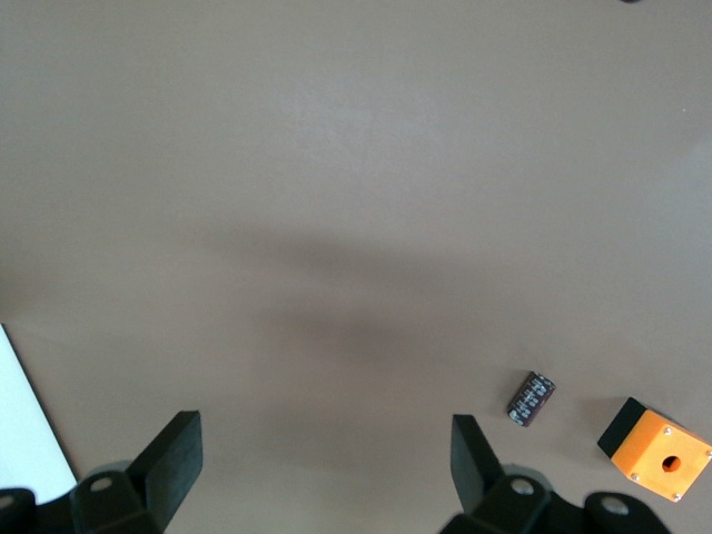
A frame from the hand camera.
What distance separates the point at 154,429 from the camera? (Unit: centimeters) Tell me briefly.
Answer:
Estimated at 53.7 cm.
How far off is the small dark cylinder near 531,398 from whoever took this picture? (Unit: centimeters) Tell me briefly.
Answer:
Around 50.6 cm.
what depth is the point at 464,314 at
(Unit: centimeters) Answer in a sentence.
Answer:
The point at 464,314 sits about 50.8 cm away.
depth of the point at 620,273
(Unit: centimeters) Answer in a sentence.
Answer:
The camera is 49.9 cm from the point at 620,273.
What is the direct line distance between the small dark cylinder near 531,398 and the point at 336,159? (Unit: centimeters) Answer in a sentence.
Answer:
I get 35.7 cm.
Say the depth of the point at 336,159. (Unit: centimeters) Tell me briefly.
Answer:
47.2 cm.
